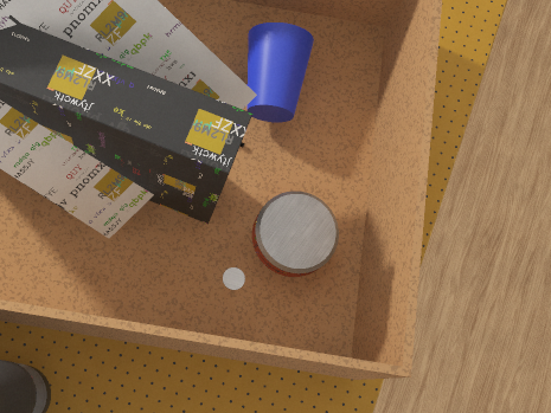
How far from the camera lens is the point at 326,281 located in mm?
837

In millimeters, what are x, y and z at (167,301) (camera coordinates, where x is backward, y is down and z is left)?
(-804, 97, 110)

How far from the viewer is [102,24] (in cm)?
66.5

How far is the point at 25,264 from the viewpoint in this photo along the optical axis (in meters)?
0.788

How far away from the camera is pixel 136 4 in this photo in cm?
66.7

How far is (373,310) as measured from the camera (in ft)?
2.522

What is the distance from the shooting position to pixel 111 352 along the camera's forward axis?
787mm

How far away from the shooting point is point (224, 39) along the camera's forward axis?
2.884 ft

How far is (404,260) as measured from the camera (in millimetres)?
700

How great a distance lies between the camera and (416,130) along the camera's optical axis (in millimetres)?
728
